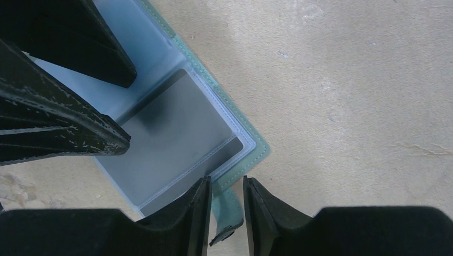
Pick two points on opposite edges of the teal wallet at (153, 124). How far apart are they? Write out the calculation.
Actual size ≈ 9.9 cm
Edges: (100, 168), (211, 77)
Apparent size = √((211 − 100)² + (168 − 77)²) = 144 px
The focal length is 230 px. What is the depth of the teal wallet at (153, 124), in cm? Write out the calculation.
Distance = focal length × actual size ÷ apparent size = 230 × 9.9 ÷ 144 = 15.8 cm
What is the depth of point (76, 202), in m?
0.176
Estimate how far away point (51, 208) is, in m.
0.184
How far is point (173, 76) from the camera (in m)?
0.153
